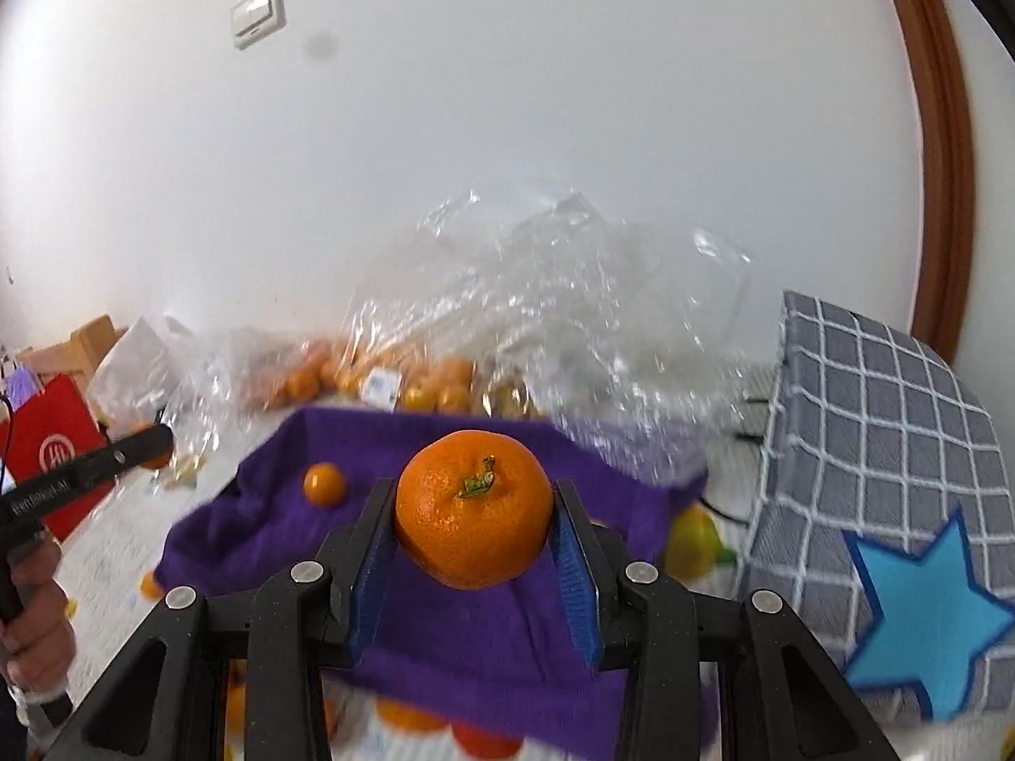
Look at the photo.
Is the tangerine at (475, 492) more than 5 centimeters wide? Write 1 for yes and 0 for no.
0
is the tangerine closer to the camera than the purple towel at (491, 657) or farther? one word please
closer
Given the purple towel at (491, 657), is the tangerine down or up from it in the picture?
up
